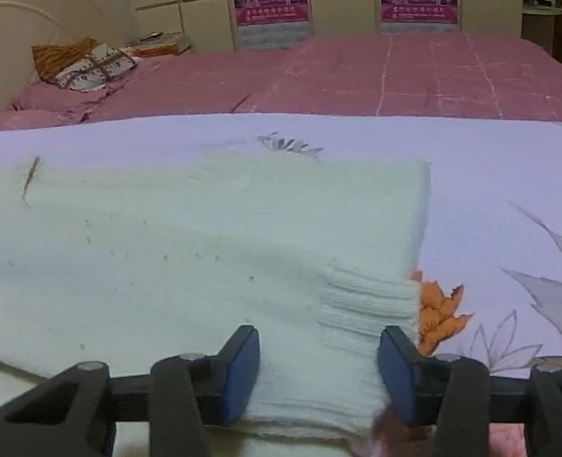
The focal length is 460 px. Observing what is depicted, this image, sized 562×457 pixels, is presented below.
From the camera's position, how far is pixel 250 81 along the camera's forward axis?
143.2cm

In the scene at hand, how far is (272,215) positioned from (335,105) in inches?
35.12

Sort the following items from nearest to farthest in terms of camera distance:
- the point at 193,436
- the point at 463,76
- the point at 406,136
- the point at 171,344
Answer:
1. the point at 193,436
2. the point at 171,344
3. the point at 406,136
4. the point at 463,76

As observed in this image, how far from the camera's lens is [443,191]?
239mm

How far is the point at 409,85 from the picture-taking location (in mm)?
1142

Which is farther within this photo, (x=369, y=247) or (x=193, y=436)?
(x=369, y=247)

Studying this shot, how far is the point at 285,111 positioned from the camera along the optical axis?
1.07 meters

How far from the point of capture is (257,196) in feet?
0.82

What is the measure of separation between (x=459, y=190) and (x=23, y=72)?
69.64 inches

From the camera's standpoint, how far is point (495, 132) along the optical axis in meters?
0.29

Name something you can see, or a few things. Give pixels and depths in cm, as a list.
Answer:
- ribbed hem (364,307): 14.6 cm

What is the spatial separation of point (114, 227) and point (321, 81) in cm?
109.0

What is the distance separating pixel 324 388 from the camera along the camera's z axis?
0.12m

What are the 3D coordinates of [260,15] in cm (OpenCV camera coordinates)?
(-11.9, -107.7, 220.7)

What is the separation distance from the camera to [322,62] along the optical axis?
1388 millimetres

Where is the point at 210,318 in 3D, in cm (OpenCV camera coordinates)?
(-2.4, 3.0, 15.7)

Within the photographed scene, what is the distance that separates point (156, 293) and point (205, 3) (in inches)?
93.34

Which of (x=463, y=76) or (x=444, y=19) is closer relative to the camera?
(x=463, y=76)
